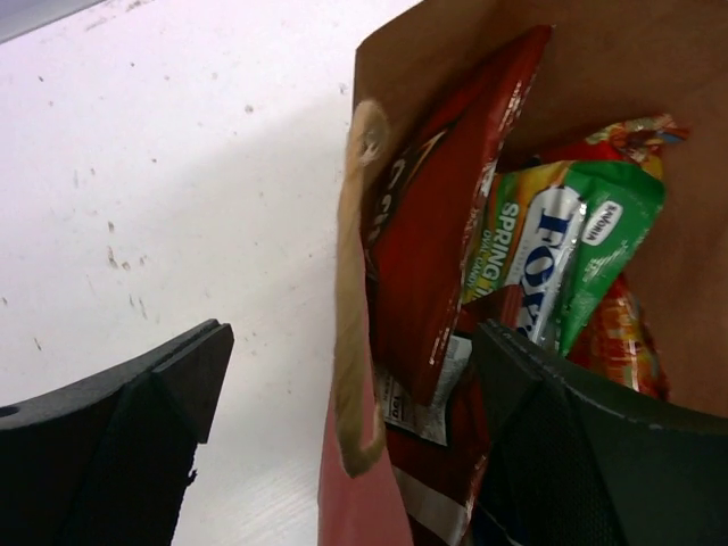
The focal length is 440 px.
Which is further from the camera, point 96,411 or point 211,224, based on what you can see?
point 211,224

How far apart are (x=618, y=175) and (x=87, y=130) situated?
428mm

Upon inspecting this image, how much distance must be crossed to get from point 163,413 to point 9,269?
1.275ft

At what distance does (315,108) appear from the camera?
41.5cm

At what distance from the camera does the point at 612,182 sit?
0.675 ft

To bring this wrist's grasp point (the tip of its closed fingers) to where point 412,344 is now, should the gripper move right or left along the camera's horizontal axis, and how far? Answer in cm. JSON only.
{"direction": "right", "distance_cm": 2.7}

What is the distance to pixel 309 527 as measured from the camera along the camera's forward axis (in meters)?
0.371

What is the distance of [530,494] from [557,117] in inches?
8.69

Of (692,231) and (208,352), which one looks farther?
(692,231)

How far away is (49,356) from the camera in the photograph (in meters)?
0.372

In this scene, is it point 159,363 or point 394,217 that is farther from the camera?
point 394,217

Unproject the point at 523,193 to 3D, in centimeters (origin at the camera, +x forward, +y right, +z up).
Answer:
(23.7, 8.2, 4.4)

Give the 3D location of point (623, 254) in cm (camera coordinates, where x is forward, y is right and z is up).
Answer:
(19.8, 11.4, 1.0)

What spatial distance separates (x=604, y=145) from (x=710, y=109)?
0.048 metres

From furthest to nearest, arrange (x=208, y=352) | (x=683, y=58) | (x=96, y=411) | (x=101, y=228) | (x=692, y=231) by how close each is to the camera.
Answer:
(x=101, y=228)
(x=692, y=231)
(x=683, y=58)
(x=208, y=352)
(x=96, y=411)

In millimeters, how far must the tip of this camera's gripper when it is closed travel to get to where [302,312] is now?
249

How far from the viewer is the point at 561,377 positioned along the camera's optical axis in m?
0.092

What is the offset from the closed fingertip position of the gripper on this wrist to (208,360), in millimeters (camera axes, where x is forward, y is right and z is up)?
(-21, -39, 0)

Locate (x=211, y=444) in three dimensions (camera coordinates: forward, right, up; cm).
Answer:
(37.3, -13.6, -14.2)

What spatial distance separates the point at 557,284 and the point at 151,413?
181 millimetres

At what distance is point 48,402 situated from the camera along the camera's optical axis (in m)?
0.081

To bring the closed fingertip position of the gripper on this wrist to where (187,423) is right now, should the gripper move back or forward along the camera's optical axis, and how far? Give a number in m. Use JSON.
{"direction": "back", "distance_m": 0.037}

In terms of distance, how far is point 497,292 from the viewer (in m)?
0.200

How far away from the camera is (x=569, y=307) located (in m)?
0.202

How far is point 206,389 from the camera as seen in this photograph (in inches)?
4.96

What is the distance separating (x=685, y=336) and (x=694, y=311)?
0.014m

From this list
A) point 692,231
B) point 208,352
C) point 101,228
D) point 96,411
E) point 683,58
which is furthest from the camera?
point 101,228
